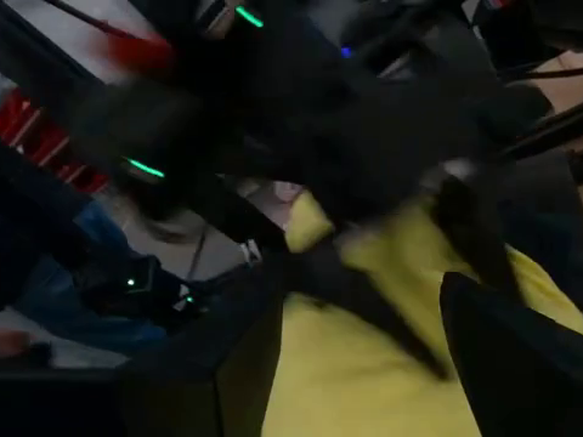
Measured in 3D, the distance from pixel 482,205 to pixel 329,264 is 7.7 centimeters.
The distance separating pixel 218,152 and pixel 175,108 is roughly 2.9 centimeters.
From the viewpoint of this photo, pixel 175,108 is 18.4 centimeters away.
